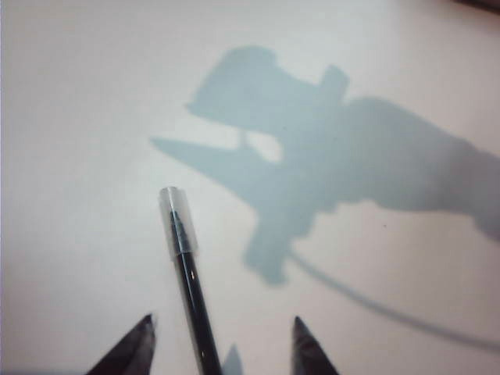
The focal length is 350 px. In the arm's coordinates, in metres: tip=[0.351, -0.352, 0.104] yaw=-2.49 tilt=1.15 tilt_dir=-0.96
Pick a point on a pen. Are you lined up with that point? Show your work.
Pen: pixel (180, 230)
Going straight down, the gripper lands at: (216, 371)
Gap right in the picture ≈ -0.023 m
Gap up in the picture ≈ 0.060 m
Picture right, in the arm's axes = (cos(yaw), sin(yaw)) = (cos(-2.49), sin(-2.49)) = (-0.795, -0.606)
Picture up, in the arm's axes = (-sin(yaw), cos(yaw)) = (0.606, -0.795)
Move = gap right × picture right + gap up × picture up = -0.023 × (-0.795, -0.606) + 0.060 × (0.606, -0.795) = (0.055, -0.034) m
New position = tip + move = (0.351, -0.352) + (0.055, -0.034) = (0.406, -0.386) m
Distance to move = √(0.055² + (-0.034)²) = 0.065 m
Lined up (within 0.02 m)? 0.065 ≥ 0.02, so no
